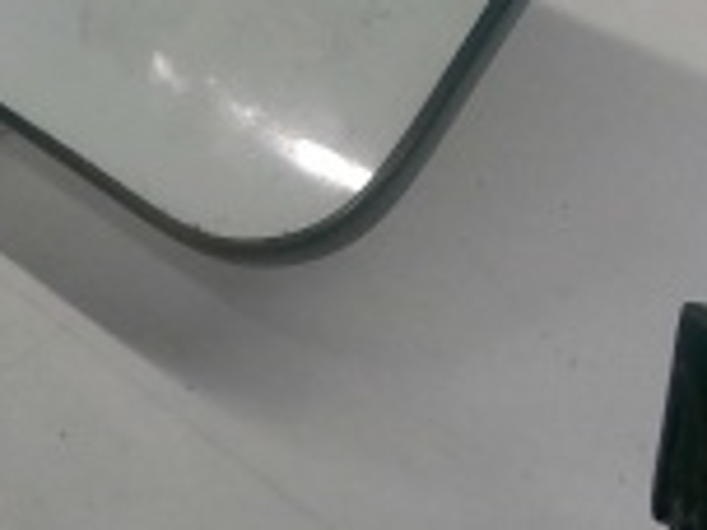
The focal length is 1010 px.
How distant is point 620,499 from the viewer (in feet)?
0.654

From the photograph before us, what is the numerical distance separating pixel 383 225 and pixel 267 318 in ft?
0.147

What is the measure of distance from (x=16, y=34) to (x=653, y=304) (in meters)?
0.155

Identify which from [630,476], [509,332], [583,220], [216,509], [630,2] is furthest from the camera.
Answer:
[630,2]

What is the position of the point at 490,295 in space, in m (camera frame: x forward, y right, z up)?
(0.235, 0.030, -0.007)

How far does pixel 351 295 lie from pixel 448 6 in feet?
0.230

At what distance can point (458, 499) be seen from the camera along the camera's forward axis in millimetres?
191

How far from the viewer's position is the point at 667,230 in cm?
26.6

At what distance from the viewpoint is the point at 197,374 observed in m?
0.200

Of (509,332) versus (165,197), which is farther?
(509,332)

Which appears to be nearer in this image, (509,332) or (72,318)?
(72,318)

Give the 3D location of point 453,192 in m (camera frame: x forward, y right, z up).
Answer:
(0.261, 0.024, 0.018)

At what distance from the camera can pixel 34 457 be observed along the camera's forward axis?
178mm

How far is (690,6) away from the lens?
359mm

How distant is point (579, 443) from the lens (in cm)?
20.8

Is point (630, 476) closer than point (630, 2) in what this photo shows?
Yes

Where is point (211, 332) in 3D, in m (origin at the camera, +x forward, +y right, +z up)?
(0.210, -0.030, -0.014)

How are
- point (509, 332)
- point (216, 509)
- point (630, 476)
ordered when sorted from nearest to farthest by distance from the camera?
point (216, 509) → point (630, 476) → point (509, 332)

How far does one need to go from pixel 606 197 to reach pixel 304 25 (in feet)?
0.371

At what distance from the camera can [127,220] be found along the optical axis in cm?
23.0

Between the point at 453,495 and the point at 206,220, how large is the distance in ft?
0.226

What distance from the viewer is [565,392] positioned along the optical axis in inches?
8.55

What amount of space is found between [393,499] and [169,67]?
92 mm
